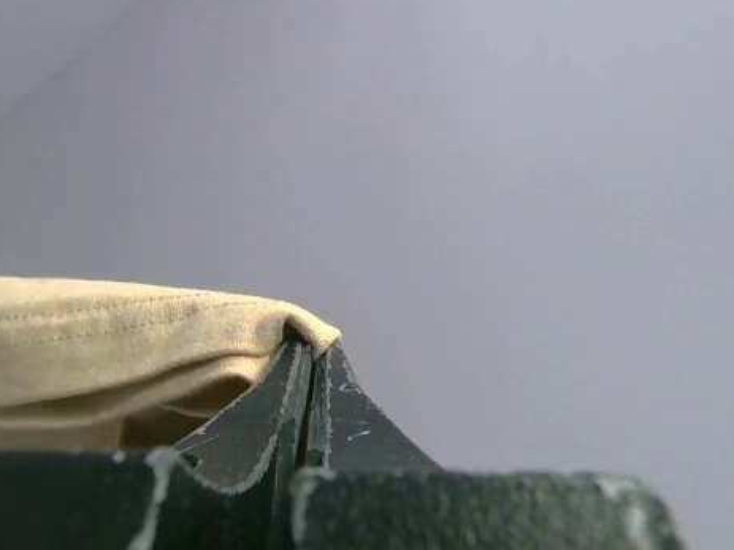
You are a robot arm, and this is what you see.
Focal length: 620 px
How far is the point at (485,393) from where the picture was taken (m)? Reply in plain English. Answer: Its depth is about 0.798 m.
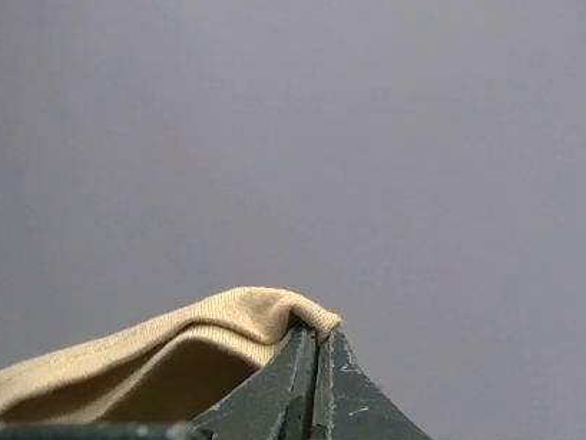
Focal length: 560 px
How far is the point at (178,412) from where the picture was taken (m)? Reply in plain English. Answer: Its depth is about 0.152 m.
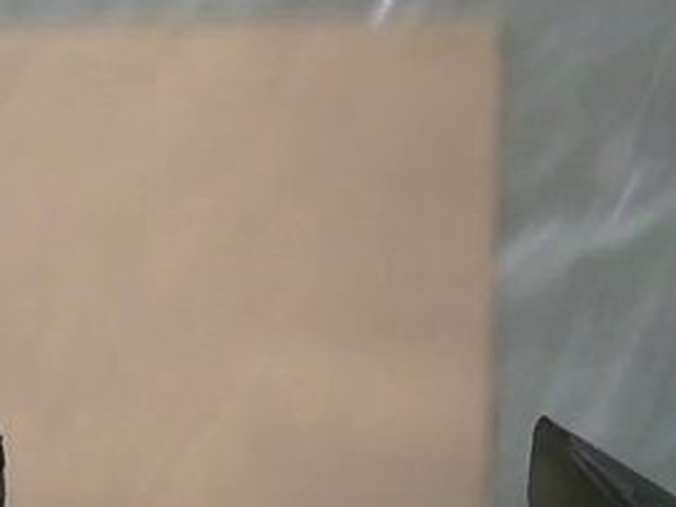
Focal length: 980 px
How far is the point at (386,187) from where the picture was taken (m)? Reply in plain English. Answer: Its depth is about 0.329 m.
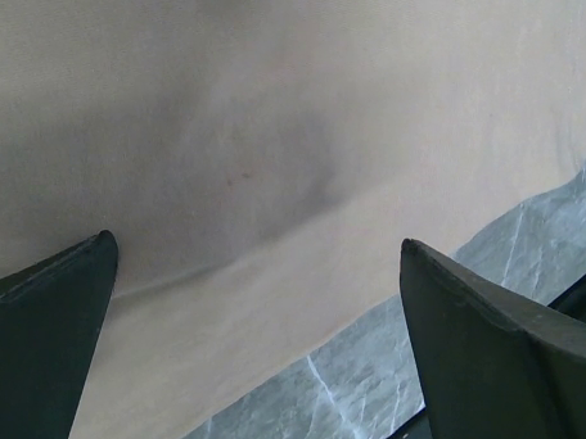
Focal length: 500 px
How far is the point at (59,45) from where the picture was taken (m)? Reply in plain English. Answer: Its depth is about 0.125 m.
